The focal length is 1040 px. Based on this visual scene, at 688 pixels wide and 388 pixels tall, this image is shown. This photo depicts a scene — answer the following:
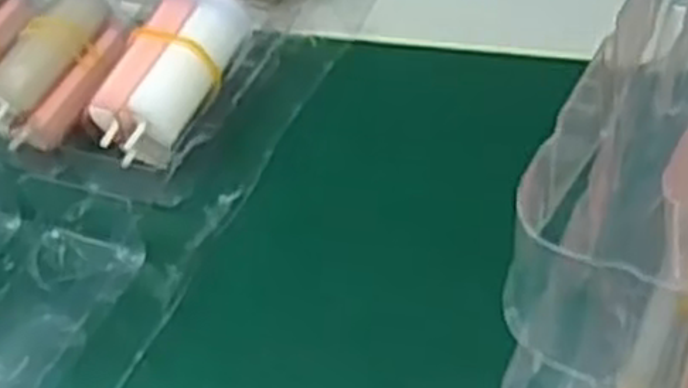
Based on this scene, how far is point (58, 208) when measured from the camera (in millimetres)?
344

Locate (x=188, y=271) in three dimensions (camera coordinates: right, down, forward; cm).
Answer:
(-4.9, 2.4, 32.5)

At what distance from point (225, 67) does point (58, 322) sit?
10.4cm

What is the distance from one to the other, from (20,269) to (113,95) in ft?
0.21

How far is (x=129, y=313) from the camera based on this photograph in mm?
315

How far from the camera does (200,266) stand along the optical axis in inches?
12.85

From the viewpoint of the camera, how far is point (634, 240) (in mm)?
173

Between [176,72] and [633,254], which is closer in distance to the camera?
[633,254]

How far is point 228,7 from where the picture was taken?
36.6 centimetres

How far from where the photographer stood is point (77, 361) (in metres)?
0.31

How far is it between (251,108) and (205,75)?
24 millimetres

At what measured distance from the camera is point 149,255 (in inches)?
12.87

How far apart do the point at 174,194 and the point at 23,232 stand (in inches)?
2.13

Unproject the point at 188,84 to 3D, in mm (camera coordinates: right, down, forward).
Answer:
(-53, -37, 350)

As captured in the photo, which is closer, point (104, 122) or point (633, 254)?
point (633, 254)

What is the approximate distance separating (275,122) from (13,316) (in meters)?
0.11

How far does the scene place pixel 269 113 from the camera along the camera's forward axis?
14.51 inches

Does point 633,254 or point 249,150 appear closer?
point 633,254

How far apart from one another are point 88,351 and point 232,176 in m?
0.08

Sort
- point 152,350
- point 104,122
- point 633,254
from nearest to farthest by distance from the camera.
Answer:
point 633,254
point 152,350
point 104,122

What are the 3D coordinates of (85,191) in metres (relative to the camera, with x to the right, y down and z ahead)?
(-0.088, -0.001, 0.351)

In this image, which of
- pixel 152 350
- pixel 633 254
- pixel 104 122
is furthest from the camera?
pixel 104 122

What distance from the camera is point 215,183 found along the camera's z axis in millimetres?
345
